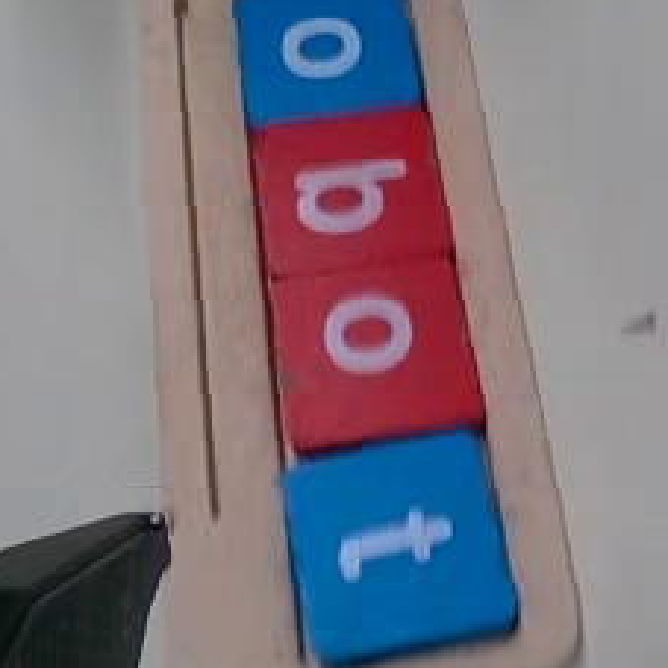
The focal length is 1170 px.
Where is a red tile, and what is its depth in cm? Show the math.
Location: (375, 360)
Edges: (274, 370), (465, 338)
Size in pixels = √((465 − 274)² + (370 − 338)²) = 194 px
True size ≈ 3.1 cm
Distance from the camera = focal length × true size / size in pixels = 1170 × 3.1 / 194 = 18.7 cm
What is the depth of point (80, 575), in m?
0.084
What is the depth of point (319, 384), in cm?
18.1
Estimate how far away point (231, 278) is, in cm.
19.8
